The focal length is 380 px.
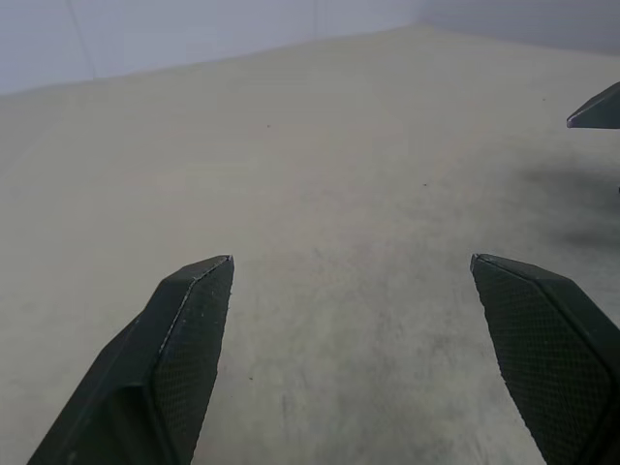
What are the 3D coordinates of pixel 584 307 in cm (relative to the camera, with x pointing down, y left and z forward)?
(1.3, -5.0, 6.8)

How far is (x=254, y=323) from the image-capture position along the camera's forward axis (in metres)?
0.171

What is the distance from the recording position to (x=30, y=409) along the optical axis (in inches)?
5.52

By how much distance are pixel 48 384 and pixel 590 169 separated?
0.340 meters

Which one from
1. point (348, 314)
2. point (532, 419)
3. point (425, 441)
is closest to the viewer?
point (532, 419)

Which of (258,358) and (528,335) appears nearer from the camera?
(528,335)

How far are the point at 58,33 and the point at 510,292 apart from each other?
0.654m

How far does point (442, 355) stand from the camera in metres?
0.155

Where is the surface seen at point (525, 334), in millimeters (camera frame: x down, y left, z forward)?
(20, -44, 77)

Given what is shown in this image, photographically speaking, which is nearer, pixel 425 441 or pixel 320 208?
pixel 425 441

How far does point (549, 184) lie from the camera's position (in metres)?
0.254

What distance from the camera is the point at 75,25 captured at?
1.723 ft

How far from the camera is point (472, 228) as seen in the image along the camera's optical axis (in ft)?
0.719

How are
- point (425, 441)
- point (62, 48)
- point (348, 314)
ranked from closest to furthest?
point (425, 441) → point (348, 314) → point (62, 48)

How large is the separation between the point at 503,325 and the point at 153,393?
0.243 feet

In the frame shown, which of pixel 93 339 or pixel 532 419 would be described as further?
pixel 93 339

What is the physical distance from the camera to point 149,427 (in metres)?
0.060

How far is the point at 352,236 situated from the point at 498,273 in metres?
0.129

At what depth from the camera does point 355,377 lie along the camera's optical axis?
5.84 inches

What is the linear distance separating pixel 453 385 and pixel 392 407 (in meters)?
0.026

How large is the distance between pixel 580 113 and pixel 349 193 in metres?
0.137

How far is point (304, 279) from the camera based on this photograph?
0.192 m

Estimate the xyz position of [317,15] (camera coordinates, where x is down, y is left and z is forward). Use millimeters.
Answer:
(-419, -14, 718)
